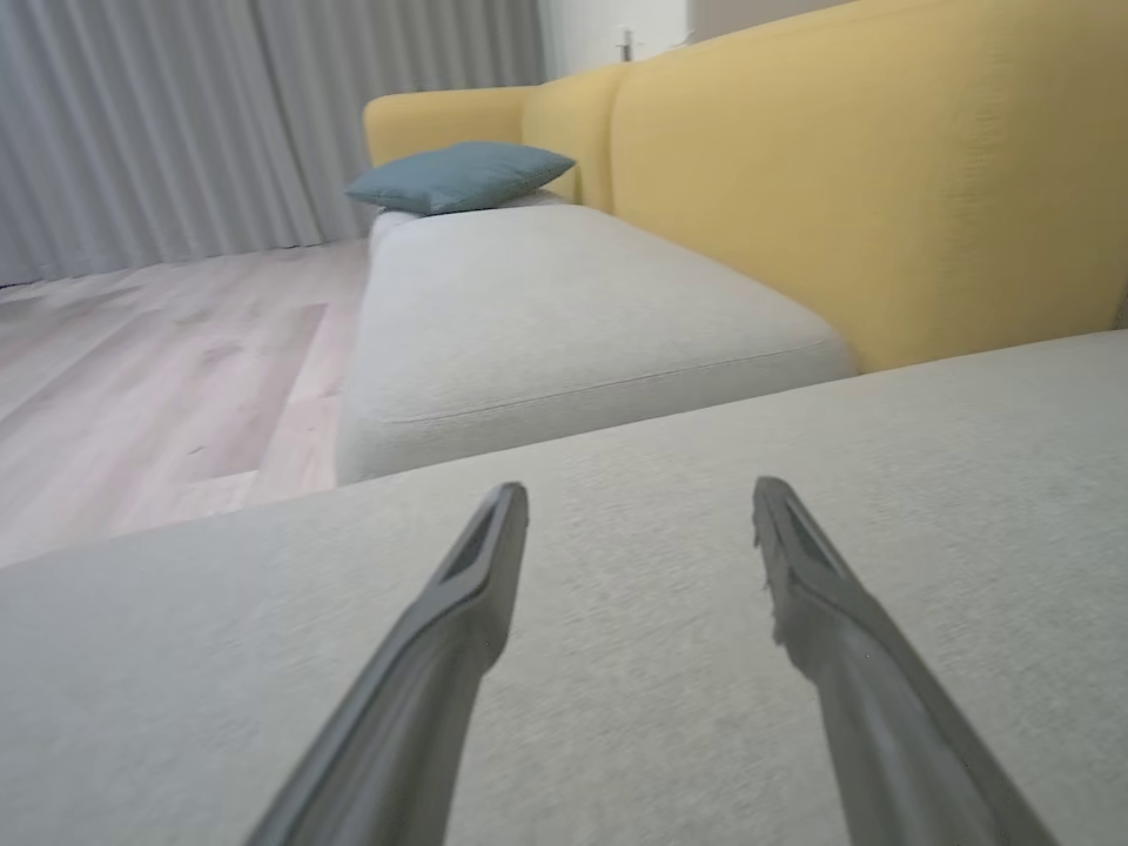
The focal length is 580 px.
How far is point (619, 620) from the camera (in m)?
0.231
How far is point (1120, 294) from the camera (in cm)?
65.6
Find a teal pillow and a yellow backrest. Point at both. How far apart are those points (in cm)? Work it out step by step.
Teal pillow: at (462, 178), depth ≈ 144.8 cm
Yellow backrest: at (900, 150), depth ≈ 57.8 cm
Offset in the image plane ≈ 81.0 cm
Depth offset = 144.8 - 57.8 = 87.0 cm
Distance = √(offset in the image plane² + depth offset²) = √(81.0² + 87.0²) = 118.9 cm
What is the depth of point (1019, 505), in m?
0.275
